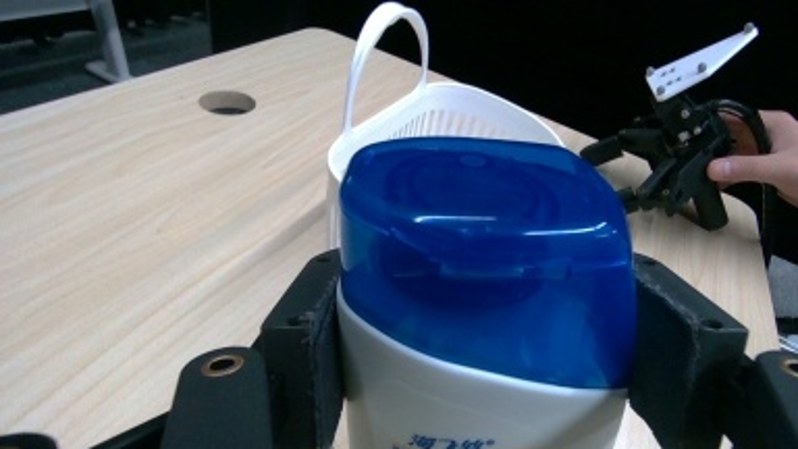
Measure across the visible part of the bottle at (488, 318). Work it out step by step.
Physical size ≈ 5.2 cm
Opposite edges: (339, 318), (634, 318)
Apparent size = 634 - 339 = 295 px
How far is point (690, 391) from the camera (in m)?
0.07
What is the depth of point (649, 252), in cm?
39.7
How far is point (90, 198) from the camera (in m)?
0.30
